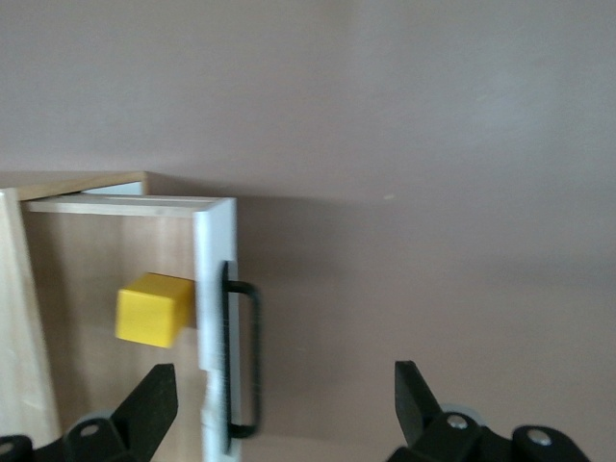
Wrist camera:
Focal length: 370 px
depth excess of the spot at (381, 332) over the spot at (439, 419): 388 millimetres
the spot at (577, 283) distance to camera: 454 millimetres
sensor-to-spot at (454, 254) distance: 463 millimetres
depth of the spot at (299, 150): 458 millimetres
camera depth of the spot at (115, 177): 447 millimetres
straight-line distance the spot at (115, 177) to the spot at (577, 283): 579 millimetres
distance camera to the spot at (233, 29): 437 millimetres
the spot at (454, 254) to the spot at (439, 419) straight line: 384 millimetres
